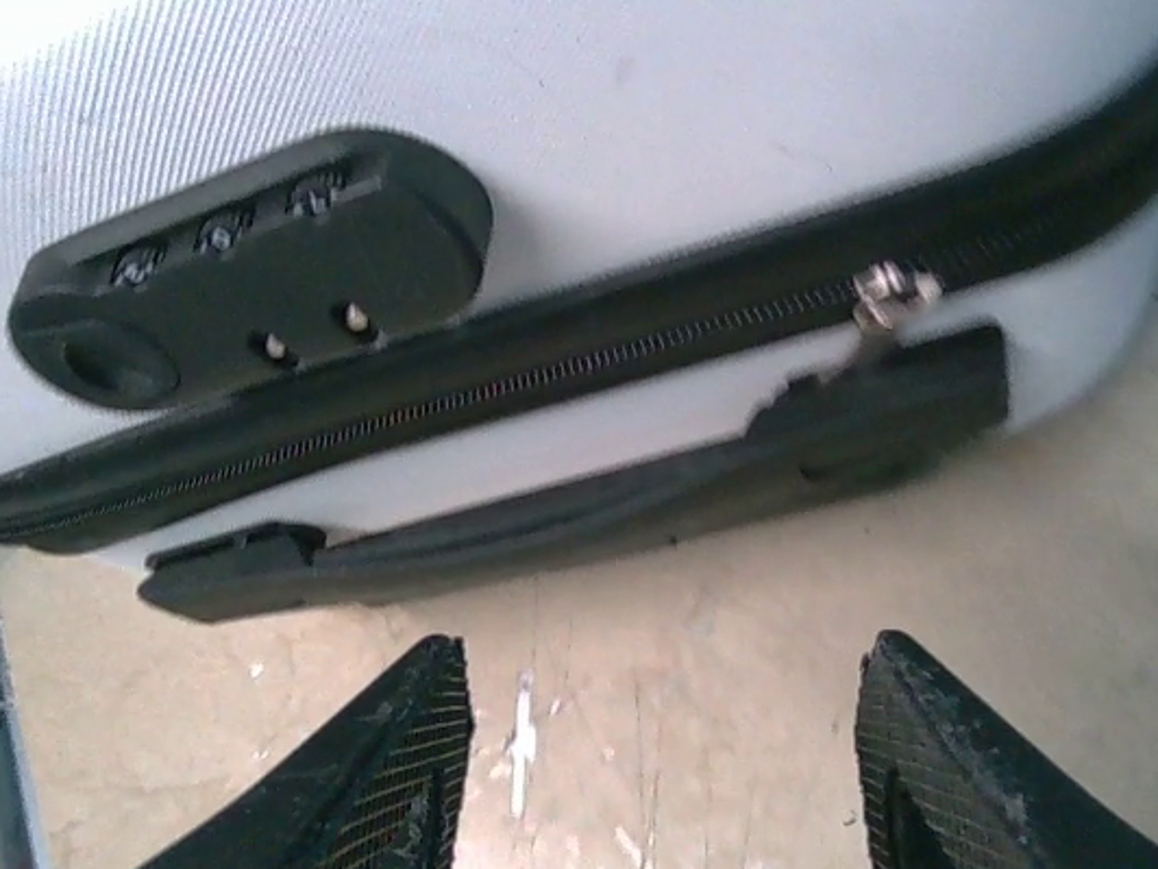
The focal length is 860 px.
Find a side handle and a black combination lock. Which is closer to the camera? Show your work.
Side handle: at (606, 491), depth ≈ 19.7 cm
Black combination lock: at (257, 262), depth ≈ 11.8 cm
Depths: 11.8 < 19.7
Closer to the camera: black combination lock
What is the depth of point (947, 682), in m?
0.078
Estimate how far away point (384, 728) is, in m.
0.071
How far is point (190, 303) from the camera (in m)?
0.124
